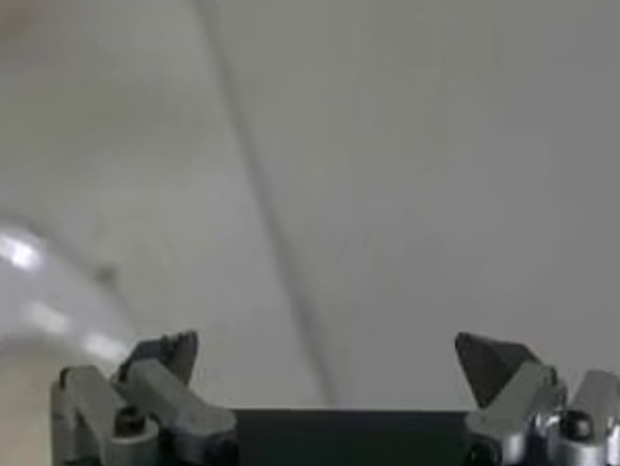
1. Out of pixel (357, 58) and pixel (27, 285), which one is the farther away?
That would be pixel (357, 58).
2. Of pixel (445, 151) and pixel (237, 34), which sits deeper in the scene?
It's pixel (237, 34).
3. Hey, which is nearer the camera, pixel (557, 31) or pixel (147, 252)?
I'd say pixel (557, 31).
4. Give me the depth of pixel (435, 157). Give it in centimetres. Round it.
Its depth is about 47 centimetres.
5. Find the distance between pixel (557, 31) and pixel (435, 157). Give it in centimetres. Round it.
Looks like 12 centimetres.
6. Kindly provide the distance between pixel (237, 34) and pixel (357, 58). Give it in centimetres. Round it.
Close to 11 centimetres.
